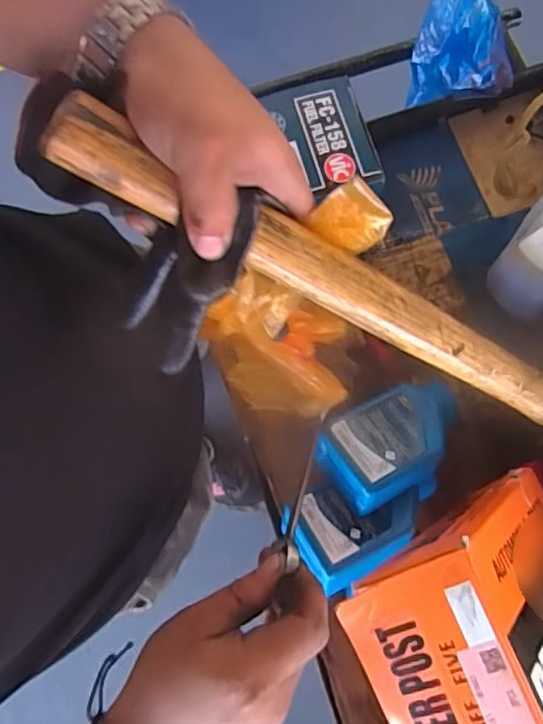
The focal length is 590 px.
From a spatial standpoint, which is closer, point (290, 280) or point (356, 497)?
point (290, 280)

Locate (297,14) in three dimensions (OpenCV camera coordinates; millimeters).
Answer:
(84, -1124, 1747)

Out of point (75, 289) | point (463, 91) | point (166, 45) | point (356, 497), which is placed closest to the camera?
point (166, 45)

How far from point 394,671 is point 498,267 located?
343 mm

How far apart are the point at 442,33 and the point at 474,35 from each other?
0.033m

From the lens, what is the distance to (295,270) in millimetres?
300

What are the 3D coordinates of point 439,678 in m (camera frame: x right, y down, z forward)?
(0.095, 0.171, 0.353)

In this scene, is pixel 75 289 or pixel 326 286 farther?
pixel 75 289

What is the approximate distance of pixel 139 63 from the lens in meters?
0.253

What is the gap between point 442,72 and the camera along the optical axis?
593mm

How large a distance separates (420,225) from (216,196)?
40.7 centimetres

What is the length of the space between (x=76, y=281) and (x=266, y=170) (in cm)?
12.9

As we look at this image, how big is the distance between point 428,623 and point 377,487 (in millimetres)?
134

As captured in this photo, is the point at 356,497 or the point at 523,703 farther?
the point at 356,497

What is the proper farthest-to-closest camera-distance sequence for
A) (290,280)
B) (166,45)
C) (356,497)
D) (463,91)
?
1. (463,91)
2. (356,497)
3. (290,280)
4. (166,45)

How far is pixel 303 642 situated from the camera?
33.3cm

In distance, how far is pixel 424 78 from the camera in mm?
599

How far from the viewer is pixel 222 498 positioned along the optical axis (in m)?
1.305

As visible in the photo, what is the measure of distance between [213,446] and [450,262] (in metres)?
0.821

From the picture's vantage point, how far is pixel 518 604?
0.364 m

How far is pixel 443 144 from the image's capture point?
615 millimetres

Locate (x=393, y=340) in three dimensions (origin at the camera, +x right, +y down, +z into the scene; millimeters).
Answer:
(70, -15, 335)

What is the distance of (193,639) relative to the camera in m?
0.346
